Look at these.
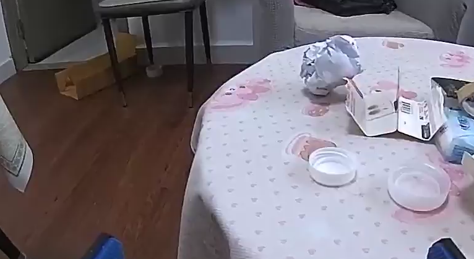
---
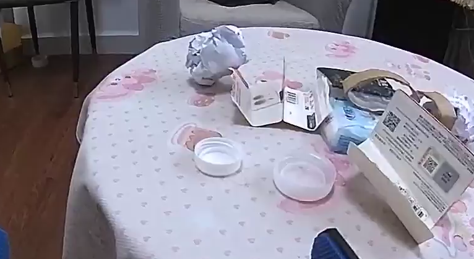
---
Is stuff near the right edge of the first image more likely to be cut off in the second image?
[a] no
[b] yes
[a] no
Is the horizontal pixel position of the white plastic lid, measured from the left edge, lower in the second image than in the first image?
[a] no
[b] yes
[b] yes
